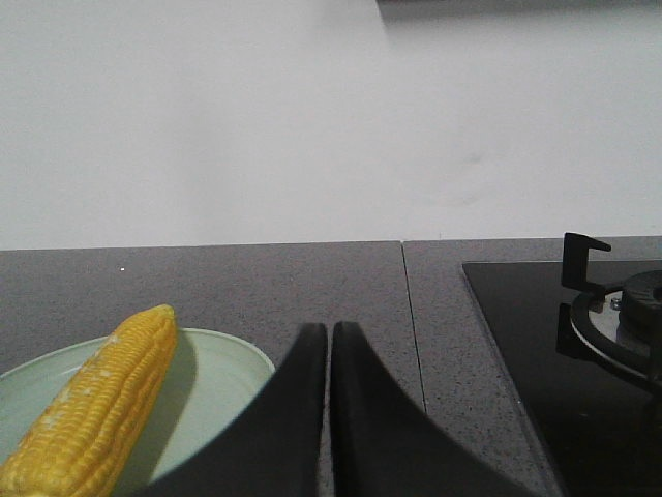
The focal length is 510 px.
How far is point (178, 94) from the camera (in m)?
0.623
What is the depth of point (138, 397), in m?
0.293
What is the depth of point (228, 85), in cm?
61.4
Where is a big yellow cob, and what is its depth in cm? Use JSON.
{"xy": [72, 455], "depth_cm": 23.7}
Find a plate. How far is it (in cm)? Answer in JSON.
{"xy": [217, 372], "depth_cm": 35.6}
